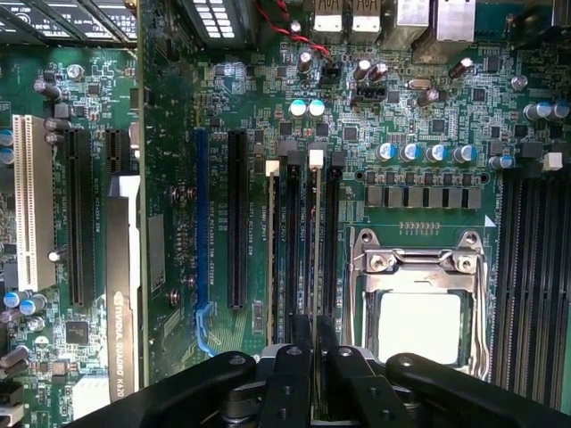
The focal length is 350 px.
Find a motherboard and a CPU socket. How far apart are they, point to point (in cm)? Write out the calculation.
Motherboard: at (418, 106), depth ≈ 18.1 cm
CPU socket: at (418, 308), depth ≈ 18.2 cm
Gap in the image plane ≈ 10.5 cm
Depth gap = 18.2 - 18.1 = 0.1 cm
Distance = √(gap in the image plane² + depth gap²) = √(10.5² + 0.1²) = 10.5 cm
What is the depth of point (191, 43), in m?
0.16
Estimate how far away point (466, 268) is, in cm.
18.3
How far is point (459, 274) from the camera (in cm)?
18.4
